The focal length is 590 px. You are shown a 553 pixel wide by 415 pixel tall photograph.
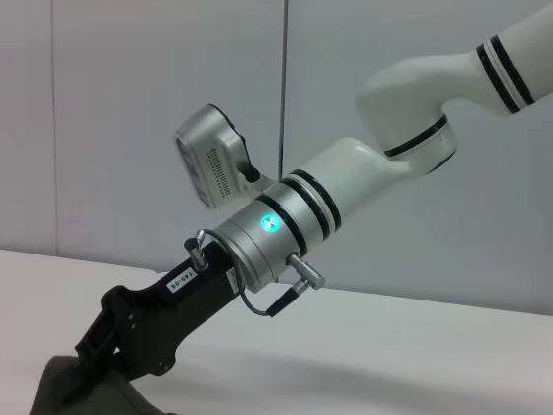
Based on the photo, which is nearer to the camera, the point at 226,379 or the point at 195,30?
the point at 226,379

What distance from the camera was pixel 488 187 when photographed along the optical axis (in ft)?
2.592

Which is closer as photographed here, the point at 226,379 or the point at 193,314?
the point at 193,314

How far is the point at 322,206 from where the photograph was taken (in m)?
0.469

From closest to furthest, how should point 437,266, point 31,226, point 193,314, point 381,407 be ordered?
1. point 193,314
2. point 381,407
3. point 437,266
4. point 31,226

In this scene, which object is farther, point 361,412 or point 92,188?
point 92,188

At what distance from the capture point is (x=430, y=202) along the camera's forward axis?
812 mm

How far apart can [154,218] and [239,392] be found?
0.456 m

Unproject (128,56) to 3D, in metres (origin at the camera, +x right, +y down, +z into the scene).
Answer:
(-0.223, -0.229, 0.900)

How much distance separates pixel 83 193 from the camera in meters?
0.959

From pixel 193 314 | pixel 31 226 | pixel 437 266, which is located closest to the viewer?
pixel 193 314

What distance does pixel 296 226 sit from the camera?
18.14 inches

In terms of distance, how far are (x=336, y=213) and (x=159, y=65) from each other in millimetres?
519

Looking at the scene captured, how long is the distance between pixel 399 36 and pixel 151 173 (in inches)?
16.39

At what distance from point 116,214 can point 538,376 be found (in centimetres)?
64.0

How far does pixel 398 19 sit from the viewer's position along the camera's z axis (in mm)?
787

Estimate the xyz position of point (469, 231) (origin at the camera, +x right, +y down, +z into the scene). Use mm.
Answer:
(257, 32, 804)

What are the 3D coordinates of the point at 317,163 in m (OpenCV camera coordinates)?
(0.034, -0.036, 0.487)

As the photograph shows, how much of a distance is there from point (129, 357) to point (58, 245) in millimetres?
619

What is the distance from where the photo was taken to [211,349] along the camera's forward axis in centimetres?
62.4

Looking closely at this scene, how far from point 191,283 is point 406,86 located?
22.4 centimetres

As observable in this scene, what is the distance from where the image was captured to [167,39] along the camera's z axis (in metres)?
0.879

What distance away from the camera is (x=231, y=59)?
2.811 feet
